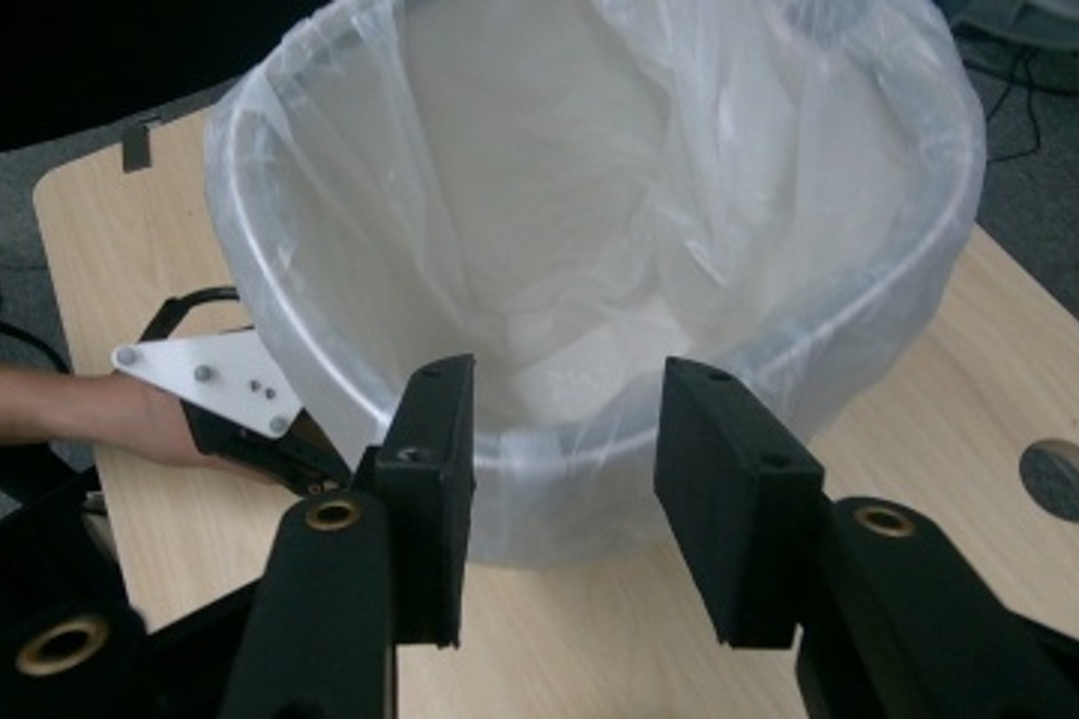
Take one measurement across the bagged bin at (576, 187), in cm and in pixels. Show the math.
Physical size ≈ 18.9 cm
Opposite edges: (238, 283), (942, 283)
Size in the image = 942 - 238 = 704 px
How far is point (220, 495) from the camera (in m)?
0.40
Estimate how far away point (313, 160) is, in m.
0.23
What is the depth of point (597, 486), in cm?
15.4
